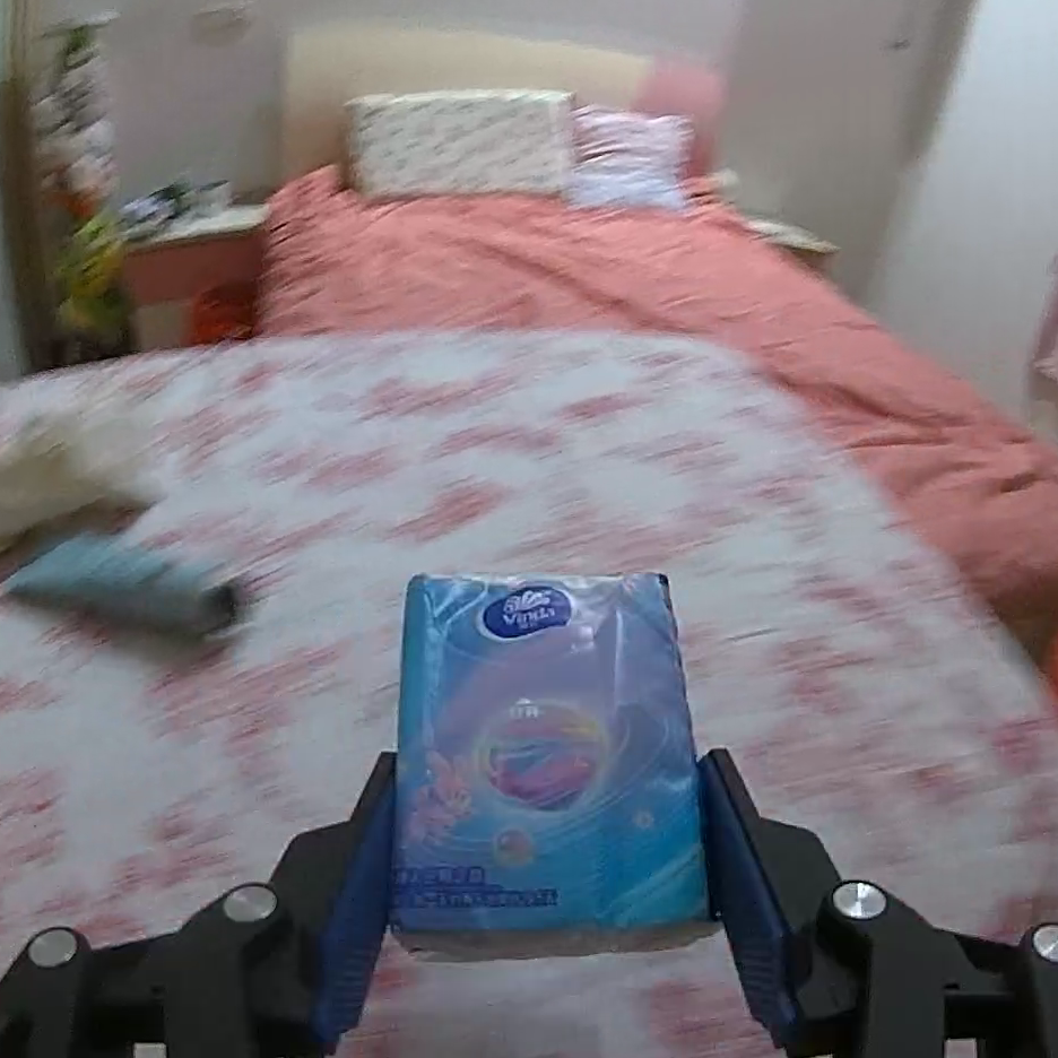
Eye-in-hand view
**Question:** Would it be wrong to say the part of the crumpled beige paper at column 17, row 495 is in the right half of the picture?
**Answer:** yes

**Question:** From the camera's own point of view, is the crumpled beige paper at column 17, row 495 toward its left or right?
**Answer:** left

